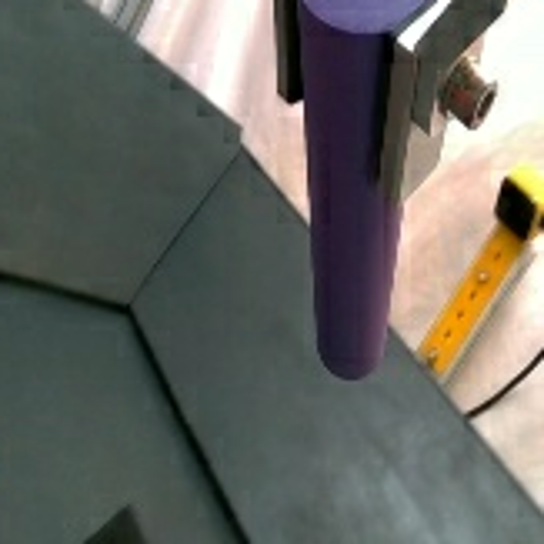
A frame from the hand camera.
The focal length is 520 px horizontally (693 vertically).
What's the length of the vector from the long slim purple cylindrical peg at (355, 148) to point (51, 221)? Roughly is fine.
approx 39 cm
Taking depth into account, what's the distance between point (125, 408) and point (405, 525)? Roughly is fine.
Straight line: 23 cm.
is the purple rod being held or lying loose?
held in the gripper
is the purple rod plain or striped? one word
plain
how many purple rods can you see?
just one
